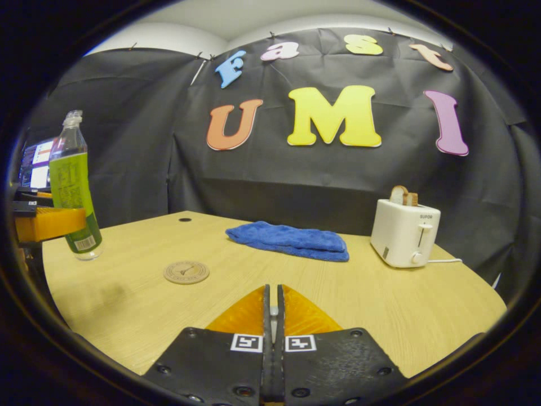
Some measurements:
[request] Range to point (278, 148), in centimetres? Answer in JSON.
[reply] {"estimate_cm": 70.2}
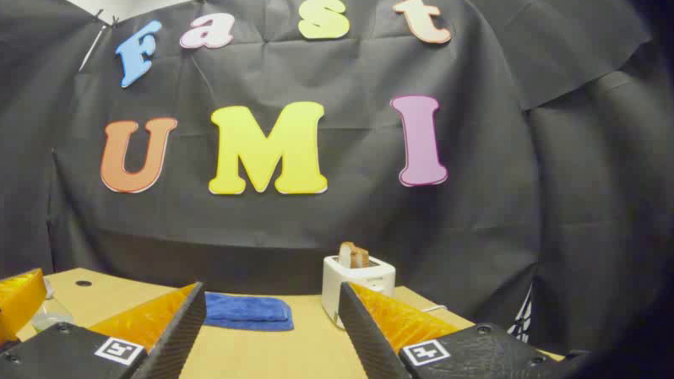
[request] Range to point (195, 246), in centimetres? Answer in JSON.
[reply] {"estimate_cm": 71.3}
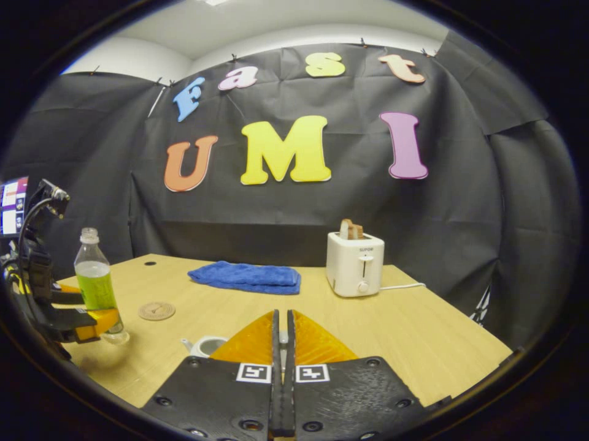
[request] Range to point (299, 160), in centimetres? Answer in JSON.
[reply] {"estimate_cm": 71.8}
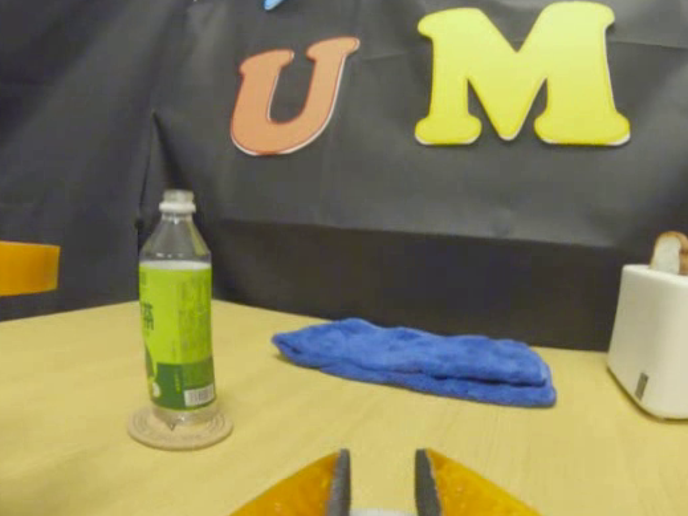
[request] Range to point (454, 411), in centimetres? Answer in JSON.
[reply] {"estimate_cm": 39.0}
